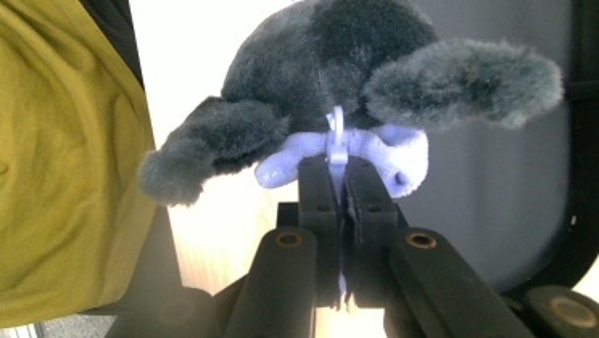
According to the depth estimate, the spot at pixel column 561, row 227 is 10in from the camera.
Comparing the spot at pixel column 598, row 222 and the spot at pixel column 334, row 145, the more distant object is the spot at pixel column 598, row 222.
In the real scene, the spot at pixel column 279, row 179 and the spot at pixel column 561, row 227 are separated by 9in, point to point.
